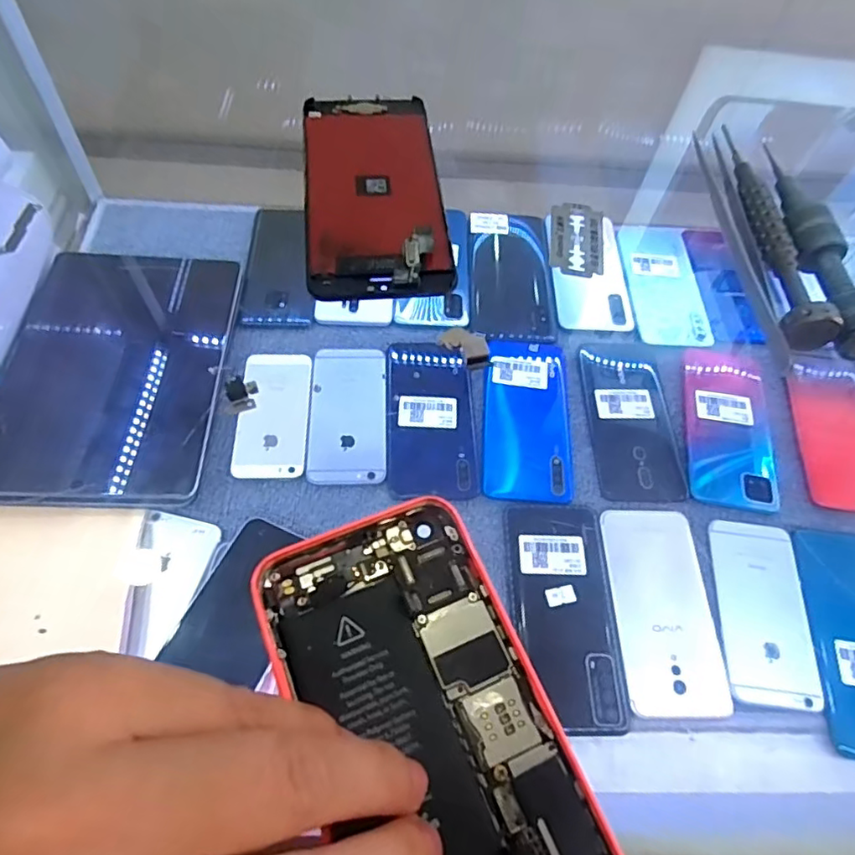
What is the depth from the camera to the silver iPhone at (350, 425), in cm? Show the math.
Edge pixels: (346, 349), (345, 485)
Actual span parallel to the image plane ≈ 11.8 cm
Apparent span = √((346 − 345)² + (485 − 349)²) = 136 px
Focal length ≈ 580 px
Depth = focal length × actual span / apparent span = 580 × 11.8 / 136 = 50.3 cm
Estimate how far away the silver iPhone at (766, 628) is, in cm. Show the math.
Edge pixels: (745, 523), (783, 709)
Actual span parallel to the image plane ≈ 14.3 cm
Apparent span = √((783 − 745)² + (709 − 523)²) = 190 px
Depth = focal length × actual span / apparent span = 580 × 14.3 / 190 = 43.7 cm
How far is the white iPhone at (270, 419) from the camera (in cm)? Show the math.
Edge pixels: (277, 354), (266, 479)
Actual span parallel to the image plane ≈ 10.8 cm
Apparent span = √((277 − 266)² + (479 − 354)²) = 125 px
Depth = focal length × actual span / apparent span = 580 × 10.8 / 125 = 50.1 cm
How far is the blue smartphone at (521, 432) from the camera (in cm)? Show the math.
Edge pixels: (525, 342), (525, 502)
Actual span parallel to the image plane ≈ 14.0 cm
Apparent span = 502 − 342 = 160 px
Depth = focal length × actual span / apparent span = 580 × 14.0 / 160 = 50.8 cm
